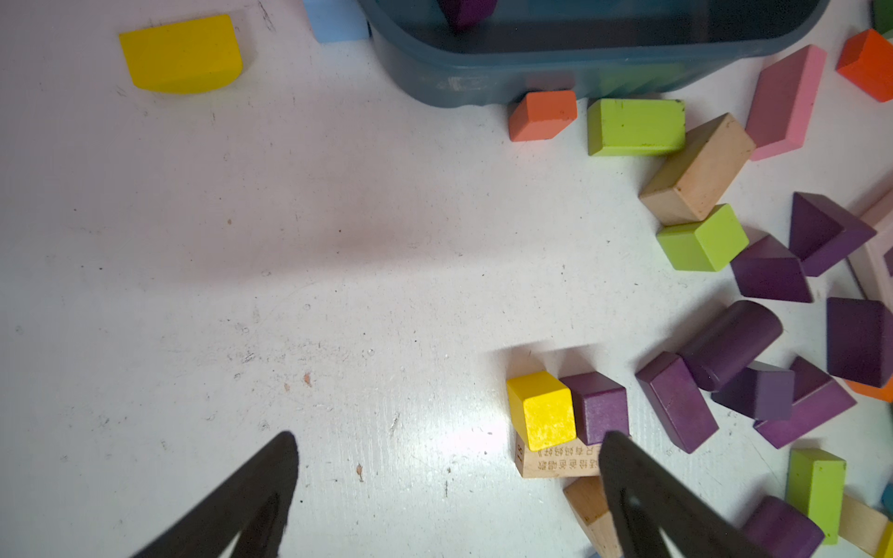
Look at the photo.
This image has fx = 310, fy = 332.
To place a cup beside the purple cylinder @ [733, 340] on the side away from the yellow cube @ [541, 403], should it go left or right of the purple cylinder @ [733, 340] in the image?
right

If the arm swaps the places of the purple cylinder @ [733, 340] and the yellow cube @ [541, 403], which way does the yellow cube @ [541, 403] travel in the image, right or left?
right

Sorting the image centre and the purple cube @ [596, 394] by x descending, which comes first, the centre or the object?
the object

